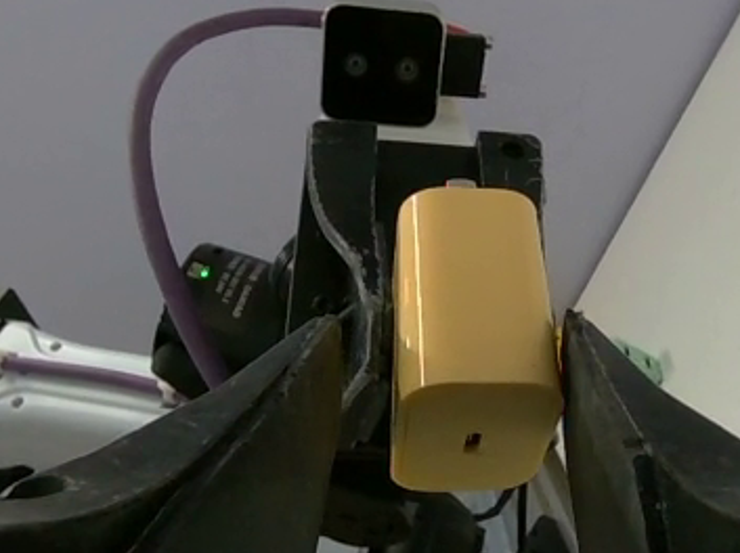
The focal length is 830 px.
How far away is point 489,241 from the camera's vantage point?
146 millimetres

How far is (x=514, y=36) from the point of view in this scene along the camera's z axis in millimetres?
722

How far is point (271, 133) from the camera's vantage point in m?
0.747

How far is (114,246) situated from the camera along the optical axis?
769mm

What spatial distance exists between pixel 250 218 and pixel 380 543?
43.3 cm

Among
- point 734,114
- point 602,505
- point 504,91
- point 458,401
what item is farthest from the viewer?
point 504,91

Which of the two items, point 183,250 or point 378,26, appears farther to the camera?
point 183,250

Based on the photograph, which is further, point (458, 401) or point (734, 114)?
point (734, 114)

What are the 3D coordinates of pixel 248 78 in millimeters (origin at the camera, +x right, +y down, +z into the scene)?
(-105, -175, 735)

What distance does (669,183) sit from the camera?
0.690 meters

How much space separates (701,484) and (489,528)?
0.692 metres

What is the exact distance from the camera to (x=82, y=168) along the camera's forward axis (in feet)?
2.471

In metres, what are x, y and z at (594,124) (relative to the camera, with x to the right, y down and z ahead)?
(0.208, -0.141, 0.741)

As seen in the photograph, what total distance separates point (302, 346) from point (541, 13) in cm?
65.8

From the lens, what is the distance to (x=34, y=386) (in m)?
0.428

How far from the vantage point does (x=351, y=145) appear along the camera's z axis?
0.253 metres

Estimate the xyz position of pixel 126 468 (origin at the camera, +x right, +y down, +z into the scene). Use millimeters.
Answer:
(-24, 19, 85)

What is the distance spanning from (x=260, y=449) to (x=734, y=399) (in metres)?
0.429

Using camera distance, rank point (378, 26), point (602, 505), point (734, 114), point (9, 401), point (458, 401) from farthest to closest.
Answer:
point (734, 114) > point (9, 401) > point (378, 26) > point (458, 401) > point (602, 505)

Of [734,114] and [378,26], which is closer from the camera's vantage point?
[378,26]

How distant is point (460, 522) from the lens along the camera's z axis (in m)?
0.498

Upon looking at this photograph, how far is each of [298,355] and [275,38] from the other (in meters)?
0.644

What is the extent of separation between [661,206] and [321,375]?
0.614m
